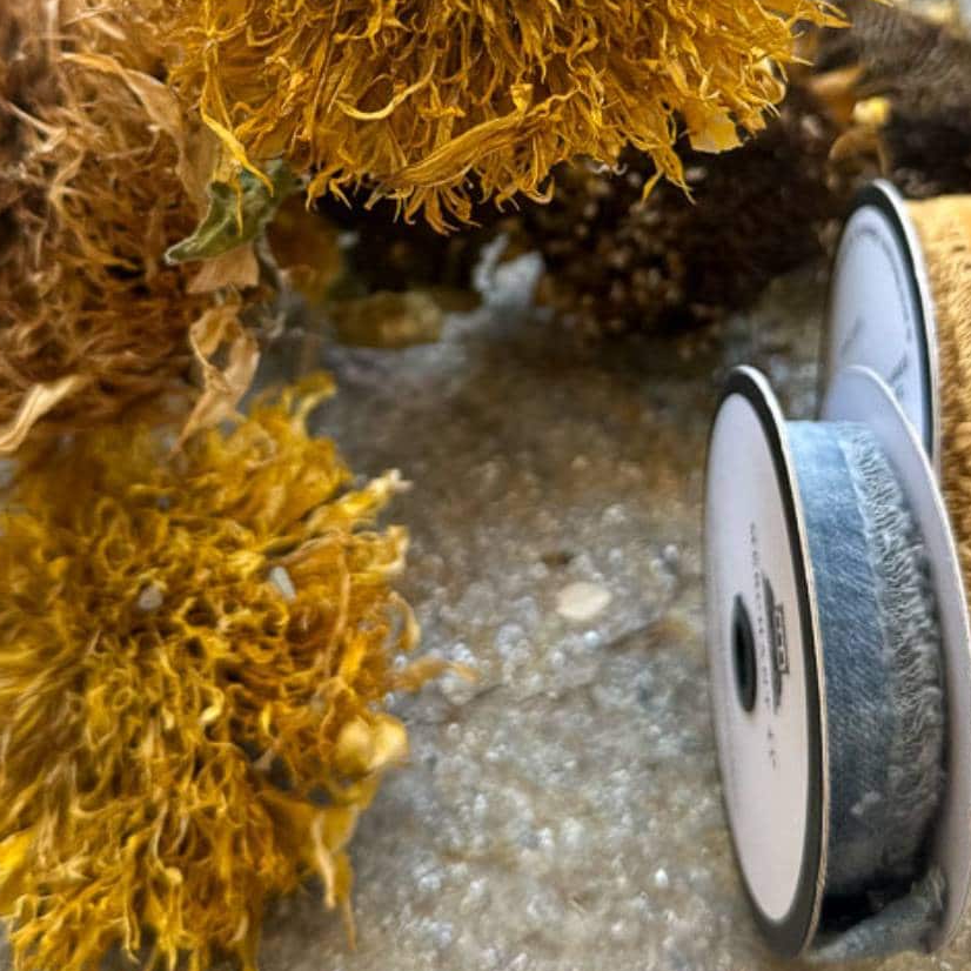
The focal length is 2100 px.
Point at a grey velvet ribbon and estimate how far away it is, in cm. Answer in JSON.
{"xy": [874, 691], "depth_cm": 24.1}
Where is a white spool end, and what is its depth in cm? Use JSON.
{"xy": [791, 660], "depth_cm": 24.9}
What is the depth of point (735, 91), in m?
0.230
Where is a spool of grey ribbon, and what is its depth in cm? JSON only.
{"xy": [837, 671], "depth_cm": 24.1}
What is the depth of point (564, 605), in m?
0.301
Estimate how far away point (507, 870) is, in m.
0.271
